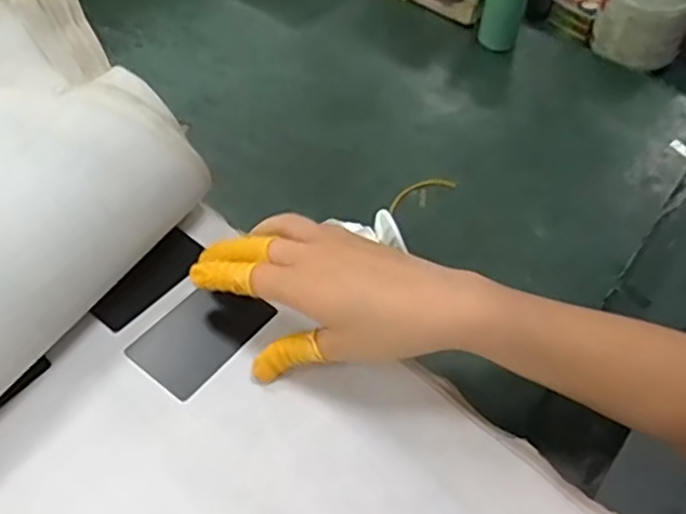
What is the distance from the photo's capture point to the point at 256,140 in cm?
60.7

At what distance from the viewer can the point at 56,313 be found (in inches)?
15.04

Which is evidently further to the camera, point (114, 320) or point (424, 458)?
point (114, 320)

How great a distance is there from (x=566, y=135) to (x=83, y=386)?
17.46 inches

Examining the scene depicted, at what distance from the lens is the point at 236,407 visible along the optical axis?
0.399 metres

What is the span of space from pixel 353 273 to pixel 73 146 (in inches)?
7.48

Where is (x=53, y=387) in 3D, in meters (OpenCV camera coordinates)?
(-0.171, 0.078, 0.400)

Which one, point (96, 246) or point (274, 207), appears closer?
point (96, 246)

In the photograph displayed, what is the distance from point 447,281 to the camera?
361 mm

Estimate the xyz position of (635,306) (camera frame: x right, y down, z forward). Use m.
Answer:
(0.229, 0.039, 0.507)

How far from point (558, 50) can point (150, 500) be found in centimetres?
59.0

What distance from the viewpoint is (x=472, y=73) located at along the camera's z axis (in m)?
0.670

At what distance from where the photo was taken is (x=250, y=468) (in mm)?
376

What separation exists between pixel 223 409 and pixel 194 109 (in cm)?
32.4

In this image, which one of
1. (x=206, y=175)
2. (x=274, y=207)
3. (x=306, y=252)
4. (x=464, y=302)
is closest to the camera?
(x=464, y=302)

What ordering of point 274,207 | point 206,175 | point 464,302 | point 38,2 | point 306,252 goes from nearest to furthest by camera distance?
point 464,302, point 306,252, point 206,175, point 274,207, point 38,2

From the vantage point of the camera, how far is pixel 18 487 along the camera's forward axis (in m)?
0.362

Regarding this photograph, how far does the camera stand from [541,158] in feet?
1.901

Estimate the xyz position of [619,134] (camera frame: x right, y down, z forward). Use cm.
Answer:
(25.1, -11.1, 59.1)

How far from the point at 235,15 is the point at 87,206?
0.365m

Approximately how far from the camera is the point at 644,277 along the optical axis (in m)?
0.532

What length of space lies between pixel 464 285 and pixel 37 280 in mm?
238

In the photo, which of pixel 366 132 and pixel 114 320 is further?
pixel 366 132
